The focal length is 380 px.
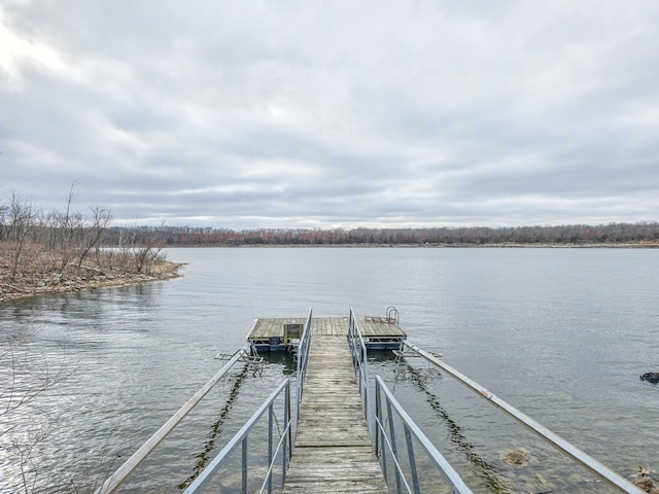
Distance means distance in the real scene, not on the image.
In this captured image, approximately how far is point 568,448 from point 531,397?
6347 millimetres

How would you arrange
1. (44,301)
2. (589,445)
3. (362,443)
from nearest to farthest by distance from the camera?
(362,443) → (589,445) → (44,301)

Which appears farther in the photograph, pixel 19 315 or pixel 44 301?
pixel 44 301

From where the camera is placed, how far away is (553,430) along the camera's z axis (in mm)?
10188

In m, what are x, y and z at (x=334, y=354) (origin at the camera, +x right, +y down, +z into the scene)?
(0.16, 3.68, 13.15)

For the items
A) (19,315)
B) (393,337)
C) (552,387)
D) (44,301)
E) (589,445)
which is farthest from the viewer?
(44,301)

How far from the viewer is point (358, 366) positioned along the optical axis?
1071 centimetres

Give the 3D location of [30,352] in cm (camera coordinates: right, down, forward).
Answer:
(-1261, 445, 1619)

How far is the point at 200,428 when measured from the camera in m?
10.3

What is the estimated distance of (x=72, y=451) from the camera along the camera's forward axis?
29.1ft

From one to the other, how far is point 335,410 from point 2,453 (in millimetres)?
7701

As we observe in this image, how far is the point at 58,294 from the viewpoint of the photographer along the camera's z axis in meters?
32.2

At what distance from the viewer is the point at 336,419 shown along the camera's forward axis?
316 inches

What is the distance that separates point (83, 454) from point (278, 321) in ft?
37.2

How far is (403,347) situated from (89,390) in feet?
38.9

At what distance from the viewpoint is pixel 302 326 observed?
1703 centimetres

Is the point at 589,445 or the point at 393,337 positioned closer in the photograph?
the point at 589,445

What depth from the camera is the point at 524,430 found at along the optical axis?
33.5 feet

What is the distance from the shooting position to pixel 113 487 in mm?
6496

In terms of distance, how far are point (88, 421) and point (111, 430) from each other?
3.21ft

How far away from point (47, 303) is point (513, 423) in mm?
30821

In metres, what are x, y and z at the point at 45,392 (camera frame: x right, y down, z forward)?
(-8.93, 4.59, 12.09)

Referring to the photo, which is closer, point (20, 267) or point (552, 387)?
point (552, 387)
